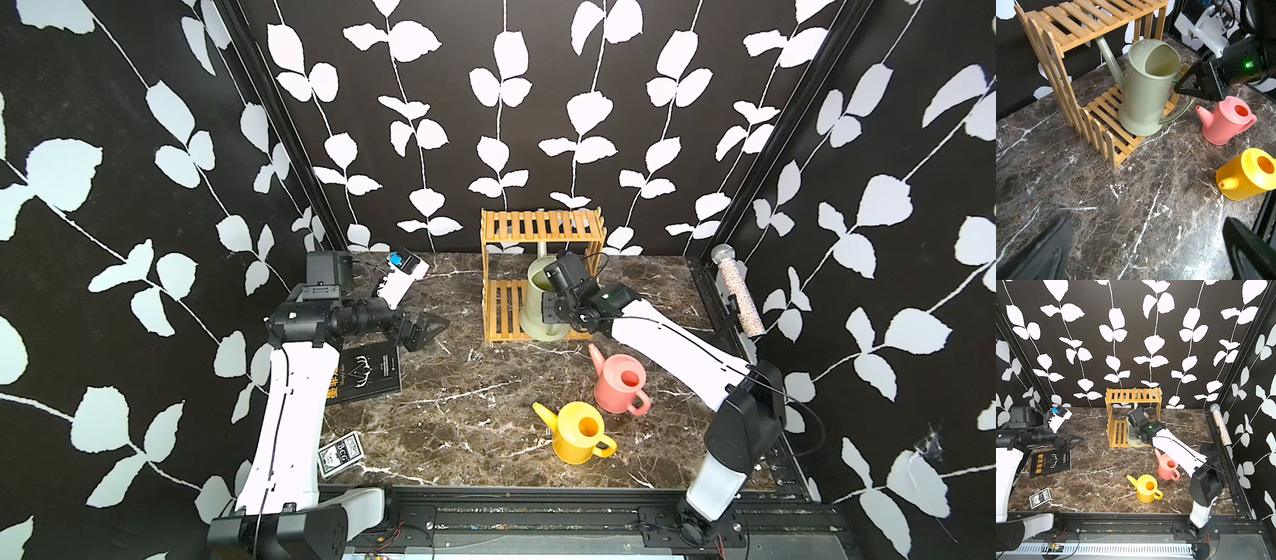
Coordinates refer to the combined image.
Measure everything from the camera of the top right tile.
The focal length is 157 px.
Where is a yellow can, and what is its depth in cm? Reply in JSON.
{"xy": [1246, 176], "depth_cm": 34.9}
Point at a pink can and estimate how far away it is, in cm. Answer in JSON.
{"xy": [1225, 124], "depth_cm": 44.1}
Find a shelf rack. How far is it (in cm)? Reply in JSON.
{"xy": [1062, 79], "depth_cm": 28.4}
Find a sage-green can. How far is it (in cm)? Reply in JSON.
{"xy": [1145, 97], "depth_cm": 35.0}
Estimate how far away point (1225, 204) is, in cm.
42.9
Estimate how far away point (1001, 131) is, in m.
0.45
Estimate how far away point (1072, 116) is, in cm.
40.9
